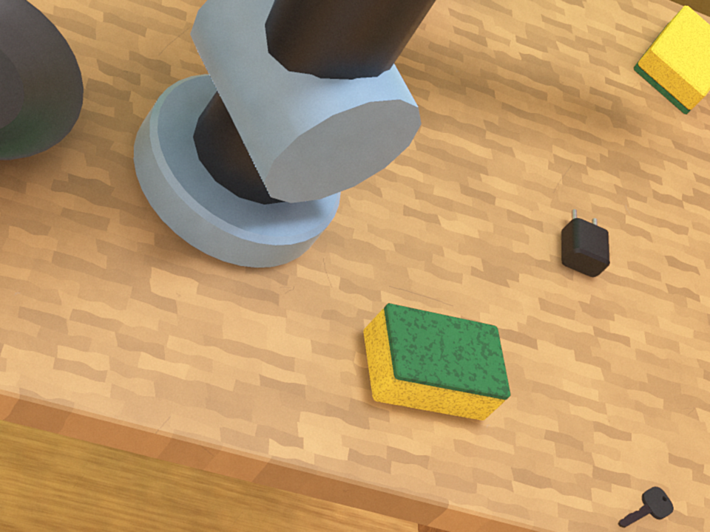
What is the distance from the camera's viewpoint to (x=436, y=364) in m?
1.120

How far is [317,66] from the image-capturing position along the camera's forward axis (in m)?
1.023

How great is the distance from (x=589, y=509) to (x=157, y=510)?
1050 millimetres

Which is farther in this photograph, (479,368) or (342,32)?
(479,368)

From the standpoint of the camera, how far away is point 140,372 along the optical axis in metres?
1.043

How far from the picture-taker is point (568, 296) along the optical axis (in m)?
1.279

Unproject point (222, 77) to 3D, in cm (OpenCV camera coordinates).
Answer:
(-8.3, -11.9, 107.0)

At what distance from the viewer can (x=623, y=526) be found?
116.8 cm

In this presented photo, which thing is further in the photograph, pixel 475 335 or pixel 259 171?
pixel 475 335

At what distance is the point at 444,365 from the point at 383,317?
0.052 metres

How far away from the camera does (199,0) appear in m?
1.263

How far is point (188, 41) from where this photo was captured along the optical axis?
123.2 centimetres

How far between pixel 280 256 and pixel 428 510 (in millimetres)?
194

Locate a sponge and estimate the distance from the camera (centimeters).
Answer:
(435, 362), 112.1 centimeters

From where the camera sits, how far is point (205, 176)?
1.114 m

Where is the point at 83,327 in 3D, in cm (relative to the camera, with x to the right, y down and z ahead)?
(-16.6, 3.8, 104.1)

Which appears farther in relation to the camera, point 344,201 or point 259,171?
point 344,201

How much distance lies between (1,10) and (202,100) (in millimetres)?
146
